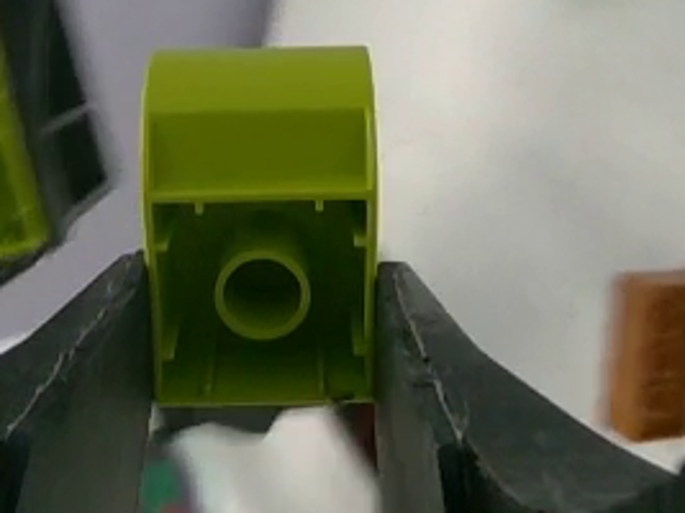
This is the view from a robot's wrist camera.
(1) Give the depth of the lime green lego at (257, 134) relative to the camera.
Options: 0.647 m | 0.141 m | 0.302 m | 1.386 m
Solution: 0.141 m
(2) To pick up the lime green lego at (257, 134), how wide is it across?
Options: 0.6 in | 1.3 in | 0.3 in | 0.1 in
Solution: 1.3 in
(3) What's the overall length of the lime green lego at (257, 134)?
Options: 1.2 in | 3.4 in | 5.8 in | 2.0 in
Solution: 2.0 in
